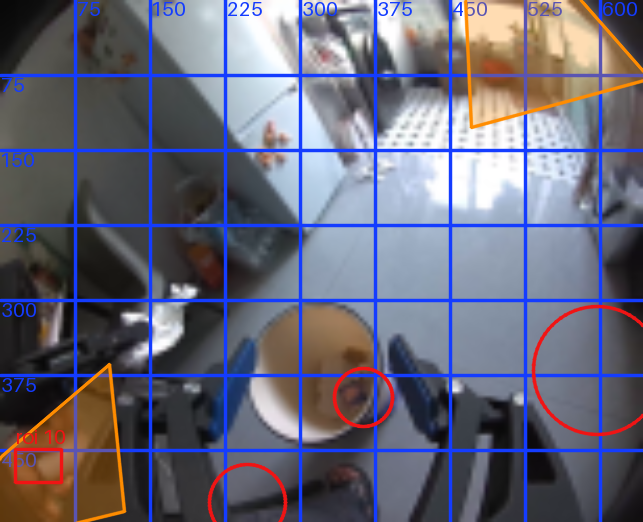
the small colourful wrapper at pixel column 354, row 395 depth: 52.9 centimeters
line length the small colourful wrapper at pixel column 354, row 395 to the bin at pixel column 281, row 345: 22.2 centimeters
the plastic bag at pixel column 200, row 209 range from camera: 100.0 centimeters
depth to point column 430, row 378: 8.2 centimeters
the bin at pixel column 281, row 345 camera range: 46.6 centimeters
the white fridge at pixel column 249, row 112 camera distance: 70.6 centimeters
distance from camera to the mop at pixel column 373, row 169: 119.5 centimeters
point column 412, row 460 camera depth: 52.0 centimeters
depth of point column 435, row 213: 91.2 centimeters
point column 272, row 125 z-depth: 79.2 centimeters
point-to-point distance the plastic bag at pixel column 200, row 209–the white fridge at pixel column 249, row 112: 49.9 centimeters
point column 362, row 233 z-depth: 101.7 centimeters
